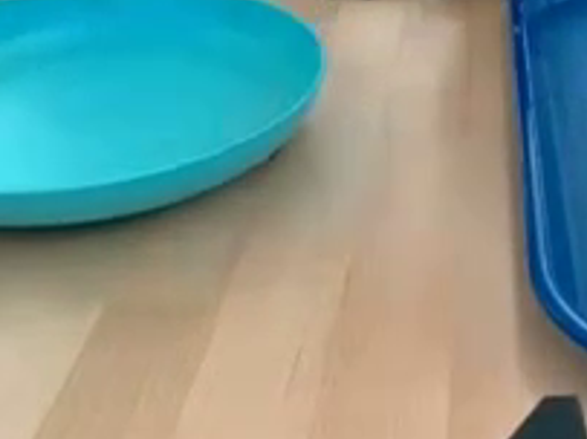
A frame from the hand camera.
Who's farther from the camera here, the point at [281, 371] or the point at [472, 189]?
I'd go with the point at [472, 189].
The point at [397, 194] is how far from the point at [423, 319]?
~9.8 cm
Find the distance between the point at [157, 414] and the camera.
It's 34.5 cm away.
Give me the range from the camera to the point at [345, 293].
Somewhere near 39.2 cm.
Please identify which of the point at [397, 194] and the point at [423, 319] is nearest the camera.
The point at [423, 319] is nearer.
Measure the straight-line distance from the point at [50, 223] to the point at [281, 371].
~14.1 cm
